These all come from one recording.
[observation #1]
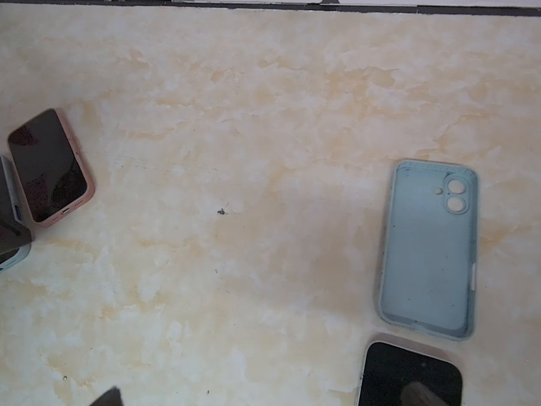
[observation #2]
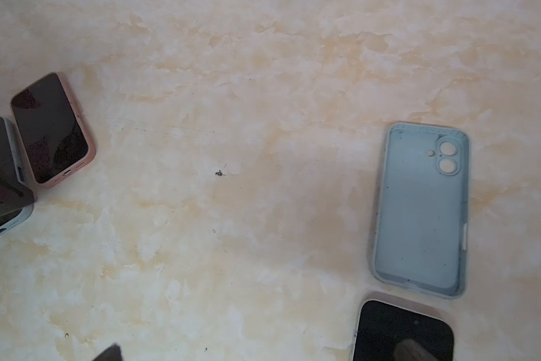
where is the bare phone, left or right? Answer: Right
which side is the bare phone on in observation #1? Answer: Right
